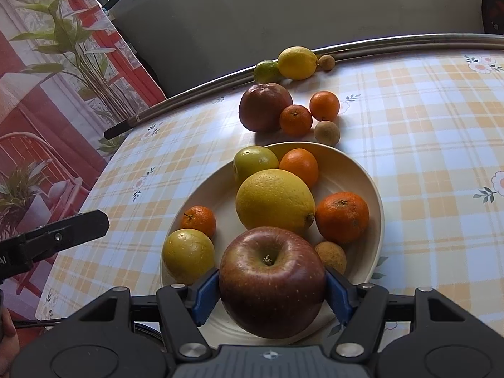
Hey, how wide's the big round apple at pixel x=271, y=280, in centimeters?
5.0
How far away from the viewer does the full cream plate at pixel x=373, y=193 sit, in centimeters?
18.7
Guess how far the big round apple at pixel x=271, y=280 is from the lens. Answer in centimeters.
11.1
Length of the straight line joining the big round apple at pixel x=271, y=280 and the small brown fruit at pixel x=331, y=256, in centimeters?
7.5
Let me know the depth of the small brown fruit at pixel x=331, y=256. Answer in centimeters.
17.4
